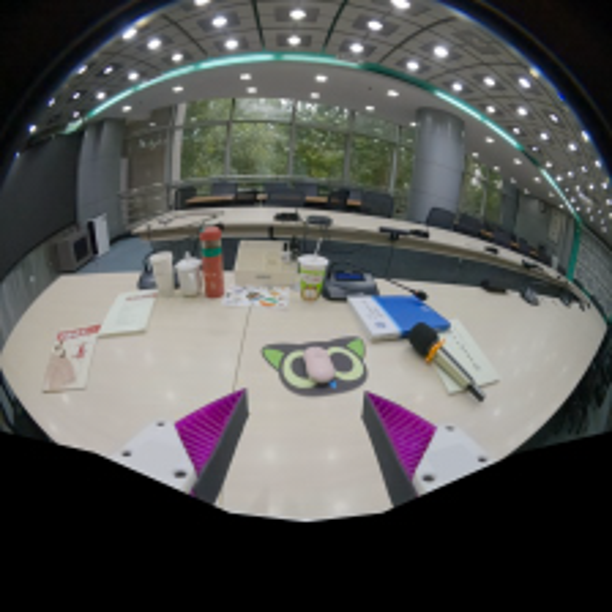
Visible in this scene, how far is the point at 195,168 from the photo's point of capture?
4.24m

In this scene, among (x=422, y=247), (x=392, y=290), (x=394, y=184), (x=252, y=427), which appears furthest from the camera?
(x=394, y=184)

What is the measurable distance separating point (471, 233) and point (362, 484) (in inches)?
189.16

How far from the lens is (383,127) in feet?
14.13

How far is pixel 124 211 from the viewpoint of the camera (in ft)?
12.99

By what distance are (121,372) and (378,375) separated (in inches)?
23.56

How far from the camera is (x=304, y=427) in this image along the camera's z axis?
1.253ft

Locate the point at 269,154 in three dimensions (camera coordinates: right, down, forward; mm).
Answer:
(-816, -3301, 4438)

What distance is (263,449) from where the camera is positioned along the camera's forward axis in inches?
13.21

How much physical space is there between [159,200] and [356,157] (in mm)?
4613

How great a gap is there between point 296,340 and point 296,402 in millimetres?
192

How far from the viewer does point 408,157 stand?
4.71m

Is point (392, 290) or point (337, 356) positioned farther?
point (392, 290)

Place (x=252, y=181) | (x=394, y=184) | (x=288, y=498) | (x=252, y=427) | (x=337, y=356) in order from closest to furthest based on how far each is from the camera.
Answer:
(x=288, y=498)
(x=252, y=427)
(x=337, y=356)
(x=252, y=181)
(x=394, y=184)

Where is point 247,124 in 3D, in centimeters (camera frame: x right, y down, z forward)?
(-128.5, -392.9, 394.8)

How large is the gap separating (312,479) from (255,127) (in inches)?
223.33

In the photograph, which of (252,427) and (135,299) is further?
(135,299)

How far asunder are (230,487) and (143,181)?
592.8 centimetres

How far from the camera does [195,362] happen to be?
1.601 ft

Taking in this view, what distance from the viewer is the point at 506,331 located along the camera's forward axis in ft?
2.30

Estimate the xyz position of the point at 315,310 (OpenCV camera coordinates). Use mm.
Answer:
(28, 15, 726)

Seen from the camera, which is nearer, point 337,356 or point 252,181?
point 337,356

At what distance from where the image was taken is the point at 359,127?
4.29m
